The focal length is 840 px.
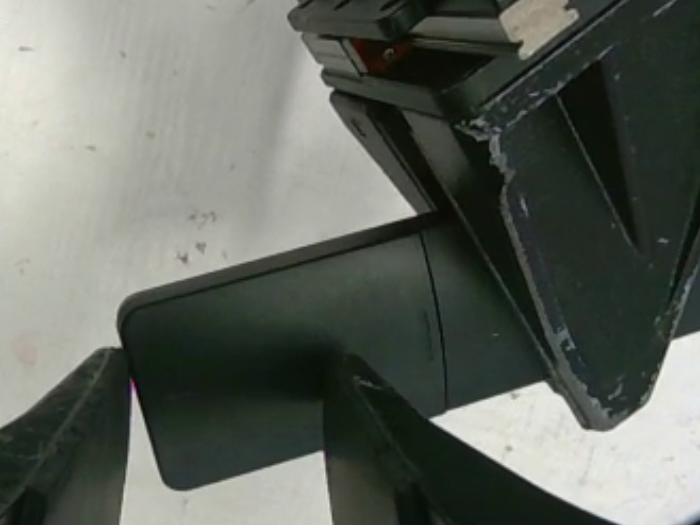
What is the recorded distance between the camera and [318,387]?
151mm

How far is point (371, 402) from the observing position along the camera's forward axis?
0.12 meters

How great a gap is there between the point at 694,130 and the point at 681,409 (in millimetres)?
280

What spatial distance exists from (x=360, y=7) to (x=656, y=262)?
0.07 m

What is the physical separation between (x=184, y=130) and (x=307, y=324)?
0.557ft

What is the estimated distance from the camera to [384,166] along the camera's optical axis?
174 millimetres

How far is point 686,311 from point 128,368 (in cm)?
10.9

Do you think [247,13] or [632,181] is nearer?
[632,181]

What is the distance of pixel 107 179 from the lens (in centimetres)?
29.1

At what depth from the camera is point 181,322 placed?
14.2 centimetres

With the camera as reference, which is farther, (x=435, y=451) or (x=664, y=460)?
(x=664, y=460)

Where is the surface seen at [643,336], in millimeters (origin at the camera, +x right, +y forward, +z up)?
(54, 164, -14)

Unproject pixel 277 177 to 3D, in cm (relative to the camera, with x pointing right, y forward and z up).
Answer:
(-2.8, 31.4, 3.2)

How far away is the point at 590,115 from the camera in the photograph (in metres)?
0.14

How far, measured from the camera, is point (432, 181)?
16.2cm

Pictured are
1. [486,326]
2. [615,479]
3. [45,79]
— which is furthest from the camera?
[615,479]

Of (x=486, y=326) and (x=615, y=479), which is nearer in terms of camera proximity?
(x=486, y=326)

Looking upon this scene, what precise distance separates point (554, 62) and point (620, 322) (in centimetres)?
6.0

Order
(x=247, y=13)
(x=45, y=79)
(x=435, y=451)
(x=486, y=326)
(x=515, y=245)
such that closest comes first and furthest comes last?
(x=435, y=451) → (x=515, y=245) → (x=486, y=326) → (x=45, y=79) → (x=247, y=13)

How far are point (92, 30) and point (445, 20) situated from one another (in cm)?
20.0

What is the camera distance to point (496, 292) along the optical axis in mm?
157

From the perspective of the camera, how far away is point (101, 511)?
11.3 cm

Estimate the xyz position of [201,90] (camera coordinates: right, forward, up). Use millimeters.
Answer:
(-54, 299, 62)
